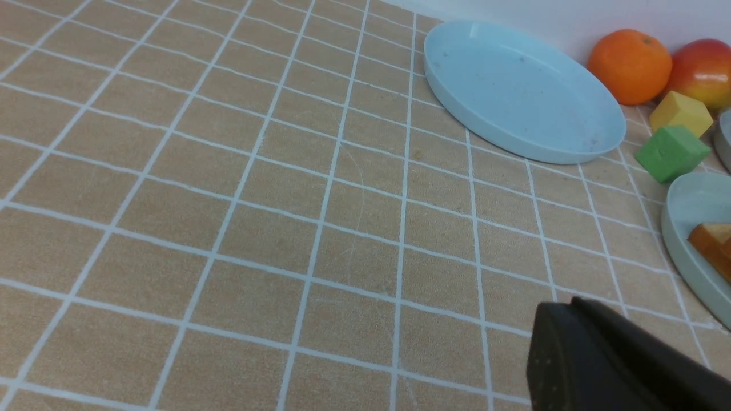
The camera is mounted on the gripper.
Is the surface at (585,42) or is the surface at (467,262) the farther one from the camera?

The surface at (585,42)

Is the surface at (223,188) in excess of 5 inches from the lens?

Yes

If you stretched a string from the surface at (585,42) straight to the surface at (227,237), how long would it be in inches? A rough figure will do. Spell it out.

Seventeen inches

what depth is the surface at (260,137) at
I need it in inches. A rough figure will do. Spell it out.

Twelve inches

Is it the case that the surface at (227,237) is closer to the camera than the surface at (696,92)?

Yes

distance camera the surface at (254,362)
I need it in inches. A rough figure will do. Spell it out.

Eight inches

